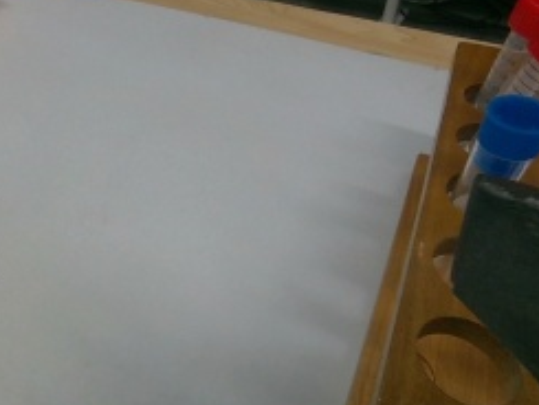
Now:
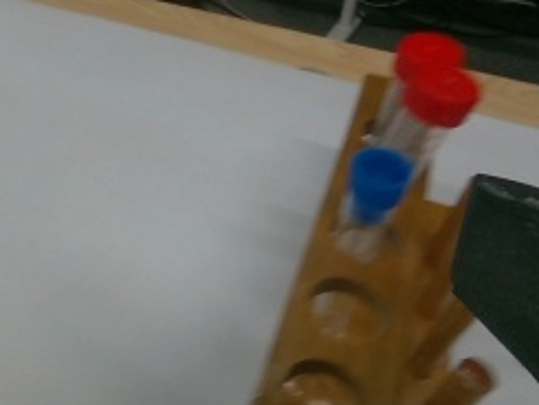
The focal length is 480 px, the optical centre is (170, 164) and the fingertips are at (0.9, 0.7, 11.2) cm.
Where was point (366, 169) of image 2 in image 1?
[501, 118]
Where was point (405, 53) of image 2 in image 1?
[529, 4]
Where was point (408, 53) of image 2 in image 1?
[532, 4]
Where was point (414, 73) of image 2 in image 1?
out of view
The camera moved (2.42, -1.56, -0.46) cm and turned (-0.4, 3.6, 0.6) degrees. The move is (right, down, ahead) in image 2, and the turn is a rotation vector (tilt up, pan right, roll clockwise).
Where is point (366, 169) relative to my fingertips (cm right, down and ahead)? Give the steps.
Same point in image 1: (501, 118)
Lens distortion: small
Corrected for the turn = (501, 118) rotated by (0.4, -3.6, -0.6) degrees = (458, 113)
Disparity in x = 458 - 366 = 92 px
Pixels from centre = 458 - 170 = 288 px
Depth = (focal length × move right - pixels from centre × move ahead) / disparity = (480 × 2.42 - 288 × (-0.46)) / 92 = (1161.6 - (-132.48)) / 92 = 1294.08 / 92 = 14.1 cm
Right of the camera = (x - centre x) × depth / focal length = (366 - 170) × 14.1 / 480 = 5.8 cm
Down from the camera = (y - centre y) × depth / focal length = (169 - 164) × 14.1 / 480 = 0.1 cm
Offset = (right, down, depth) - fingertips = (5.8, 0.1, 14.1) - (0.9, 0.7, 11.2) = (4.9, -0.6, 2.9) cm
Is that point where the fingertips would close? no
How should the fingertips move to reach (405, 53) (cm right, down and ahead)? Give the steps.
Same point in image 1: (529, 4)
Lens distortion: small
Corrected for the turn = (529, 4) rotated by (0.4, -3.6, -0.6) degrees = (483, 4)
Disparity in x = 483 - 405 = 78 px
Pixels from centre = 483 - 170 = 313 px
Depth = (focal length × move right - pixels from centre × move ahead) / disparity = (480 × 2.42 - 313 × (-0.46)) / 78 = (1161.6 - (-143.98)) / 78 = 1305.58 / 78 = 16.7 cm
Right of the camera = (x - centre x) × depth / focal length = (405 - 170) × 16.7 / 480 = 8.2 cm
Down from the camera = (y - centre y) × depth / focal length = (53 - 164) × 16.7 / 480 = -3.9 cm
Offset = (right, down, depth) - fingertips = (8.2, -3.9, 16.7) - (0.9, 0.7, 11.2) = (7.3, -4.6, 5.5) cm
Is that point where the fingertips would close? no
